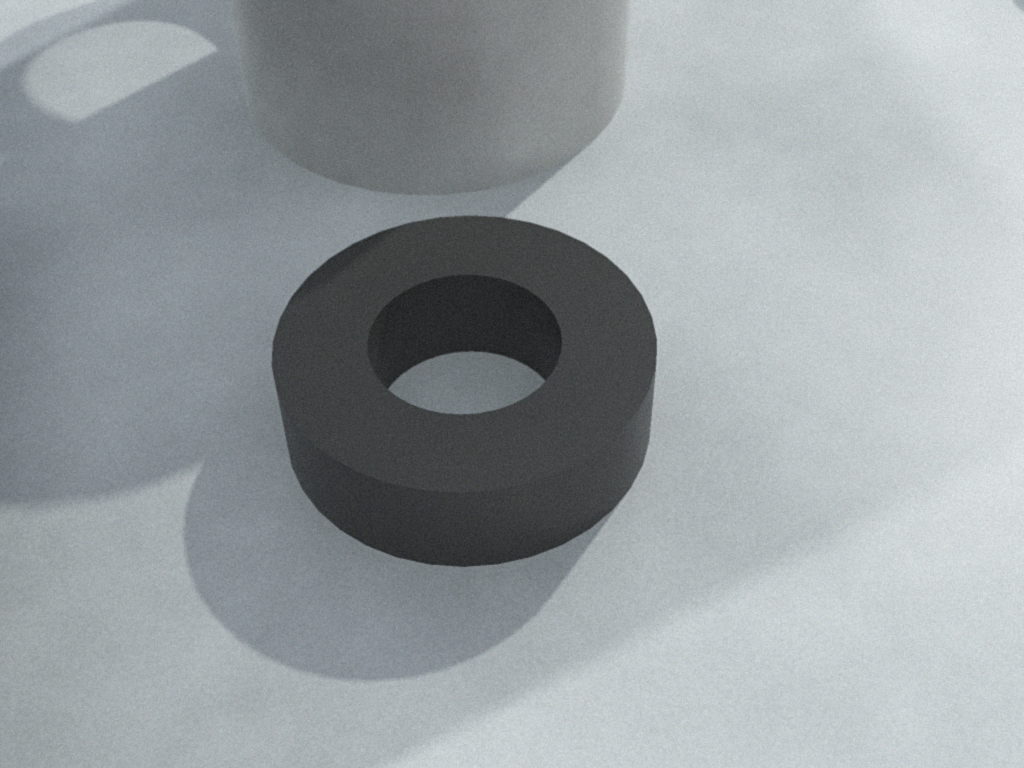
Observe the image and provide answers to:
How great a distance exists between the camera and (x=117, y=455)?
242mm

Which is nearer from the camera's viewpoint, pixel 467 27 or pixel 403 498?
pixel 403 498

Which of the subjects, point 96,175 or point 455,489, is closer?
point 455,489

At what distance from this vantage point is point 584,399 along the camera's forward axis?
22.4 centimetres

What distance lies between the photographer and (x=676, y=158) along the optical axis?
0.29 meters

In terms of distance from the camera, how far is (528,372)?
0.25 meters

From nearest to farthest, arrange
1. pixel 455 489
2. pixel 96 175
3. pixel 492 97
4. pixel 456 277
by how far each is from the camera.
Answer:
pixel 455 489 → pixel 456 277 → pixel 492 97 → pixel 96 175

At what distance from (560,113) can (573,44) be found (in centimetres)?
1.5

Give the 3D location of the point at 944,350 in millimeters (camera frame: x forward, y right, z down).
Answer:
(257, 78, -6)

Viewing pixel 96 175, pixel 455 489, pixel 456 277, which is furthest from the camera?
pixel 96 175

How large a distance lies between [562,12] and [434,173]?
41 mm

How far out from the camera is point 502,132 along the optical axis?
0.28 metres

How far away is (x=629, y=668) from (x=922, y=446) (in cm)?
6.8

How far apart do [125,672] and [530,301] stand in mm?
89

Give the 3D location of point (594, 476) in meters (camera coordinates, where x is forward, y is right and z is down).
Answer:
(0.221, 0.013, 0.014)

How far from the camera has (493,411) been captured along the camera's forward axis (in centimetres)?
22.3

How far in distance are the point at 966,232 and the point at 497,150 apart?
0.09 metres

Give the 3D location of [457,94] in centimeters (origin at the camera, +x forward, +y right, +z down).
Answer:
(27.1, -1.0, -5.5)

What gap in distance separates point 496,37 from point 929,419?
104mm

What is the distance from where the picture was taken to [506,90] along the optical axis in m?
0.27

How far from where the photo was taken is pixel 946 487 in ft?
0.77

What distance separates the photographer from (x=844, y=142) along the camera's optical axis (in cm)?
29.8
